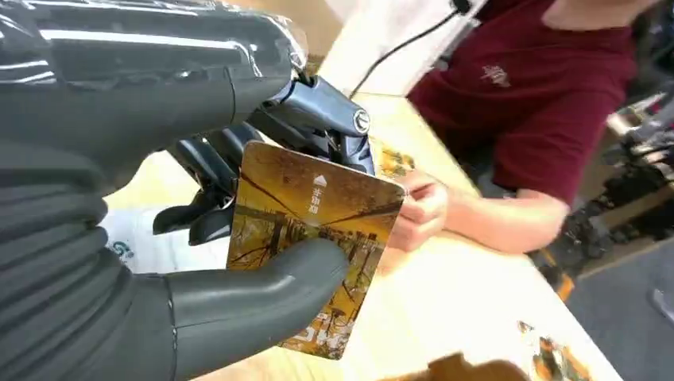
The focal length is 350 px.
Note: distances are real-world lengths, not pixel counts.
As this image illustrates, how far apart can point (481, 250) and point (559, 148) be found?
0.197 m

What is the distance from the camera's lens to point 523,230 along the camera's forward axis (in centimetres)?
46.7

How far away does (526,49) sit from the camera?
1.902 ft

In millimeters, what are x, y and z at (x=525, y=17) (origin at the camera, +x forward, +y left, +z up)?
(586, -325, 300)

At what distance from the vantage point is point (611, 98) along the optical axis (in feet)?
1.685

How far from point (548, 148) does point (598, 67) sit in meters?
0.149

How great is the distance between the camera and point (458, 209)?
43.7 cm

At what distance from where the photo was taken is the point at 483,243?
475 mm

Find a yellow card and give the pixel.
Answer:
[306,210]

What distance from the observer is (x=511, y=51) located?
1.954 feet

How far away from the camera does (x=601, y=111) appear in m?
0.509

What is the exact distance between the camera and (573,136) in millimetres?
505

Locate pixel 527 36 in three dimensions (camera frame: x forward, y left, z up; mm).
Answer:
(582, -326, 266)

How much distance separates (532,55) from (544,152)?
18.0 centimetres
